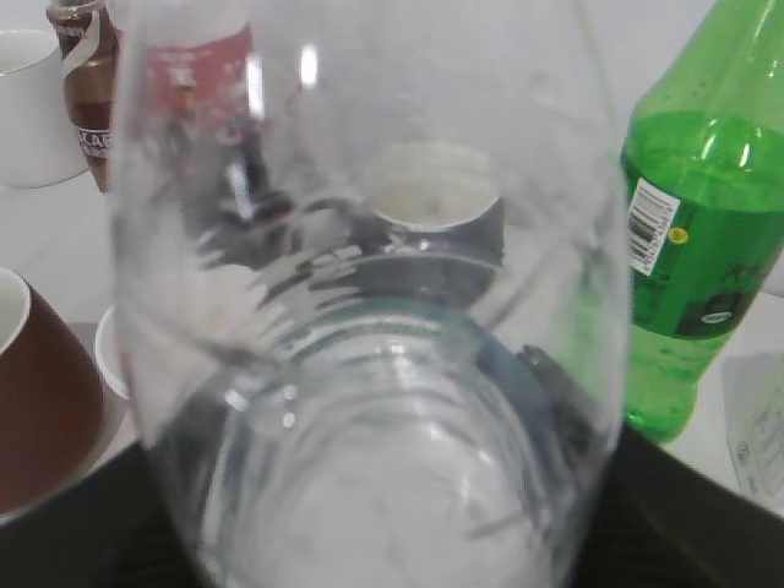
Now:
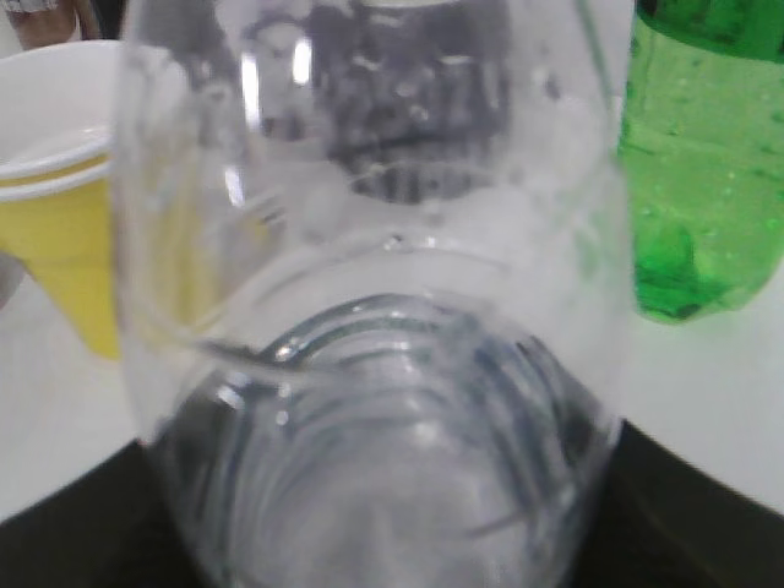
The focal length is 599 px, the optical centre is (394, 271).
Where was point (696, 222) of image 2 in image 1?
[630, 403]
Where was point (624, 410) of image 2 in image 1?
hidden
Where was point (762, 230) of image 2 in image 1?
[674, 410]
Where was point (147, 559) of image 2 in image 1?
on the gripper
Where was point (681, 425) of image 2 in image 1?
hidden
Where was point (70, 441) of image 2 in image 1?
hidden
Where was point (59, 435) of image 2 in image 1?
hidden
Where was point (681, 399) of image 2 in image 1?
hidden
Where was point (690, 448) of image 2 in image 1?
hidden
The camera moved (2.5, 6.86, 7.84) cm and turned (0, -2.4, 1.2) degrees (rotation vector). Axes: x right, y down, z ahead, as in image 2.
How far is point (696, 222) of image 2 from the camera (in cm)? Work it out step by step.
Match in image 1: (630, 403)
Lens distortion: small
Without the rotation = (630, 403) rotated by (0, 2.4, -1.2) degrees = (662, 400)
Shift in y = 400 - 222 = 178 px
Pixels from centre = 400 - 271 = 129 px
Depth = (focal length * move down - pixels from centre * move ahead) / shift = (599 * 6.86 - 129 * 7.84) / 178 = (4109.14 - 1011.36) / 178 = 3097.78 / 178 = 17.4 cm
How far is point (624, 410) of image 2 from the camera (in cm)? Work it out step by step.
Match in image 1: hidden, so can't triangulate
Depth: about 16.8 cm
